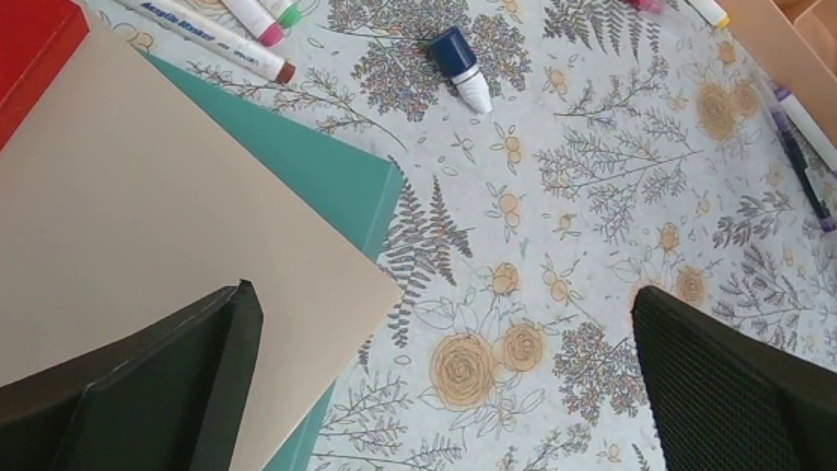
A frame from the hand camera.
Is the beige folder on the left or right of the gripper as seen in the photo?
Left, no doubt.
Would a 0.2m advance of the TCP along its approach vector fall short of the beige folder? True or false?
false
